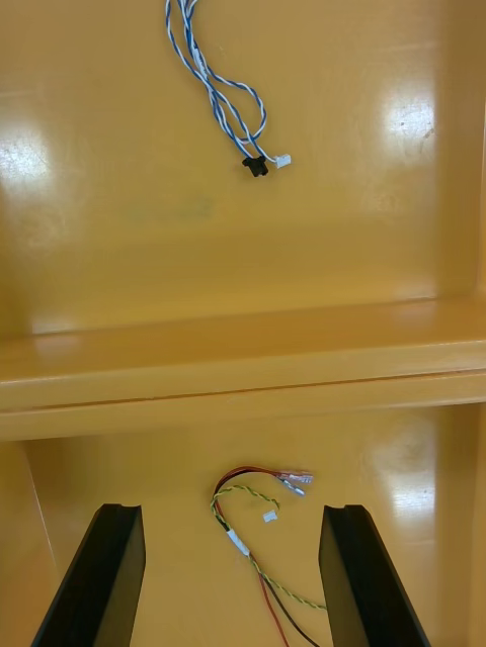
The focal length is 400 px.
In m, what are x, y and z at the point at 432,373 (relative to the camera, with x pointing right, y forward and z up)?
(0.091, 0.182, -0.023)

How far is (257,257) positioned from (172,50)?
0.116 metres

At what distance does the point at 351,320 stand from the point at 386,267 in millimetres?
42

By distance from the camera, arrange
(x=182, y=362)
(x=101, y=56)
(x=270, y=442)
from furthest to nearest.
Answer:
1. (x=270, y=442)
2. (x=101, y=56)
3. (x=182, y=362)

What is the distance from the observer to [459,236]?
8.90 inches

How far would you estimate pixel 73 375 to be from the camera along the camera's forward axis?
184 millimetres

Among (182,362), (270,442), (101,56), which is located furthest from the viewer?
(270,442)

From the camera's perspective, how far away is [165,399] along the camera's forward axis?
186 mm

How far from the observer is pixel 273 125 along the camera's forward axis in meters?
0.213

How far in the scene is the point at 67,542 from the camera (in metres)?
0.286

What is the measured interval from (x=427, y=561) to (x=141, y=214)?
1.015 ft

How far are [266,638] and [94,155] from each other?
0.363 m

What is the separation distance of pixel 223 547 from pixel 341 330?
0.614 ft

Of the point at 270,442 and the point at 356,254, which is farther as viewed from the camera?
the point at 270,442

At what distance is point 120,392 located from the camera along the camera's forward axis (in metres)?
0.185

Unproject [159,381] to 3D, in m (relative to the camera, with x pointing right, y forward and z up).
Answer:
(-0.034, 0.183, -0.027)

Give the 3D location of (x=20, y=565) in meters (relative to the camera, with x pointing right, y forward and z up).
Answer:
(-0.139, 0.257, -0.158)

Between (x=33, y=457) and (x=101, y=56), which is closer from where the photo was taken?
(x=101, y=56)

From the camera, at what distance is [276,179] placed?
8.65 inches

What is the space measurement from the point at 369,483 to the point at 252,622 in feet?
0.481

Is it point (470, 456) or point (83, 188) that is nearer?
point (83, 188)

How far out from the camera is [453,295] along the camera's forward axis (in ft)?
0.771

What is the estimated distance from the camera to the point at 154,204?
8.84 inches
